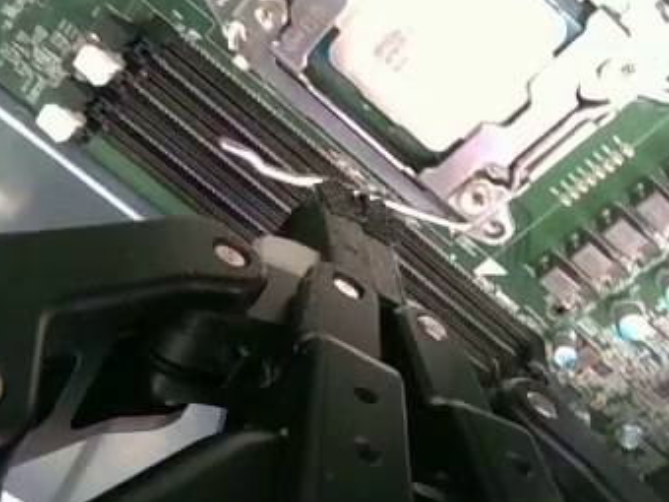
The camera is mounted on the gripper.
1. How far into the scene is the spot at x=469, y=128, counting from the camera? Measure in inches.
7.6
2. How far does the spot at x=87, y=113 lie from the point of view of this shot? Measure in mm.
197
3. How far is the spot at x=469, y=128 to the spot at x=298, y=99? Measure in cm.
4.3
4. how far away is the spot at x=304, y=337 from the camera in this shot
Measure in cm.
10.1
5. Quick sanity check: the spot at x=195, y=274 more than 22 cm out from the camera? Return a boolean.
false
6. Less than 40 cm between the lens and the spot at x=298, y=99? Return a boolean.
true
